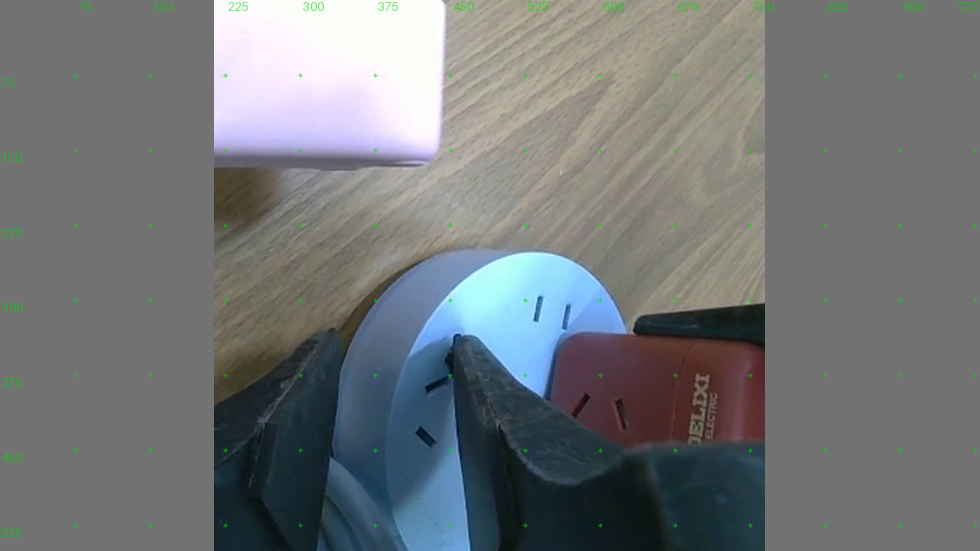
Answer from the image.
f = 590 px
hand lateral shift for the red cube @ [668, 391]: right by 6.5 centimetres
